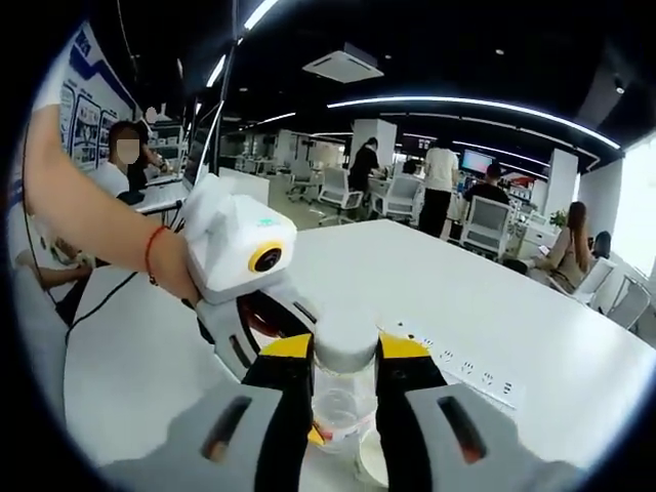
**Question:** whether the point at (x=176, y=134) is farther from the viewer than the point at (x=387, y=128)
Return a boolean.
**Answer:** false

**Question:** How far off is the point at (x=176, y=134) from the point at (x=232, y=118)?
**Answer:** about 163 centimeters

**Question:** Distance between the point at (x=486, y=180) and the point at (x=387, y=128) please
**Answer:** about 387 centimeters

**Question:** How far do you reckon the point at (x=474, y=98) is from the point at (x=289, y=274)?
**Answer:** about 446 centimeters

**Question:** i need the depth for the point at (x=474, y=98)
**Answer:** about 283 centimeters

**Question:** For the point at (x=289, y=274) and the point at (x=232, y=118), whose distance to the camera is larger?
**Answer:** the point at (x=232, y=118)

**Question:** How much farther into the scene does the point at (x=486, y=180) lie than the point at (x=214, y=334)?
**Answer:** about 192 centimeters

